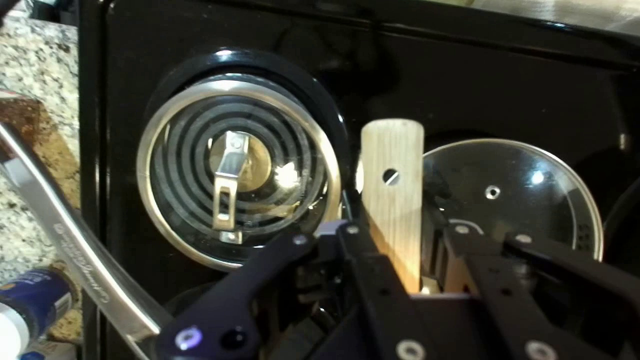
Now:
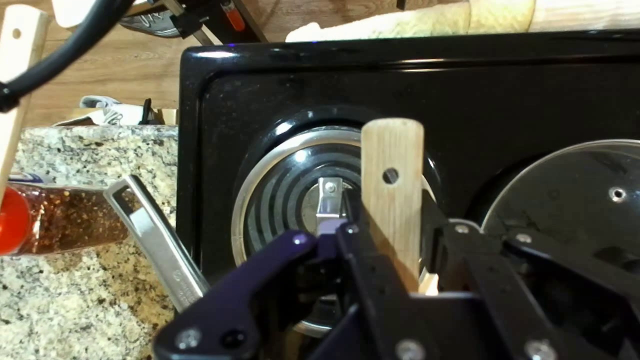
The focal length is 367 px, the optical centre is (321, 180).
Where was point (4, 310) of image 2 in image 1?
out of view
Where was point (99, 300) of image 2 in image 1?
[9, 204]
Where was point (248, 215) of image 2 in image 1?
[155, 154]
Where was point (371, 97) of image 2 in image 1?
[295, 47]
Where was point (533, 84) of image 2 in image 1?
[458, 63]
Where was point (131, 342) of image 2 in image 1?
[46, 246]
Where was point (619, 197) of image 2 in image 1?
[493, 195]
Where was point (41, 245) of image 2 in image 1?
out of view
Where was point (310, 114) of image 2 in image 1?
[228, 56]
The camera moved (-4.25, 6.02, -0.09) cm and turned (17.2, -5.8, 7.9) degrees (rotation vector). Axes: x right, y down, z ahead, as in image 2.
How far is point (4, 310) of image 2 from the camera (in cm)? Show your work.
Same point in image 1: out of view, so can't triangulate
Depth by eye ≈ 41.5 cm
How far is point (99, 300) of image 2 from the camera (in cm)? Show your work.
Same point in image 1: (9, 204)
Lens distortion: small
Corrected for the turn = (9, 204) rotated by (-17.2, 5.8, -7.9) degrees = (60, 355)
Disparity in y = 355 − 300 = 55 px
Pixels from centre = 355 − 180 = 175 px
Depth = (focal length × move down − pixels from centre × move ahead) / disparity = (367 × 6.02 − 175 × (-0.09)) / 55 = (2209.34 − (-15.75)) / 55 = 2225.09 / 55 = 40.5 cm
